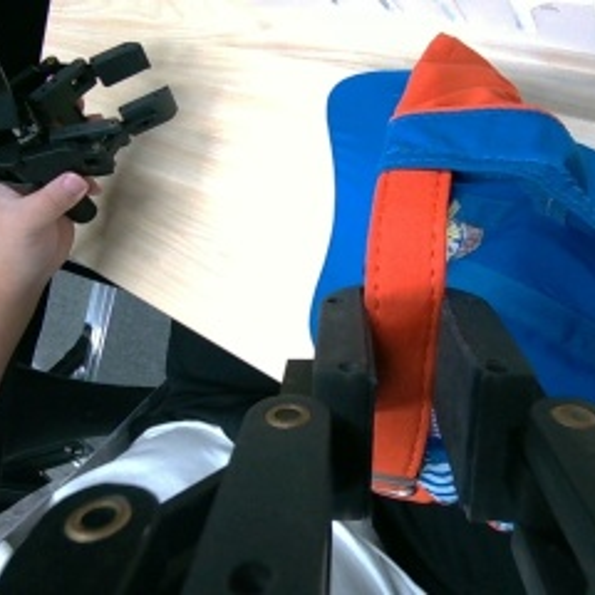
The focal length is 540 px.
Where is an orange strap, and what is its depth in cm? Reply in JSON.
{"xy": [405, 271], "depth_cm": 11.0}
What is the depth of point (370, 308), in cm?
11.1
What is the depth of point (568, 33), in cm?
25.9
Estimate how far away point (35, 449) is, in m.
0.587
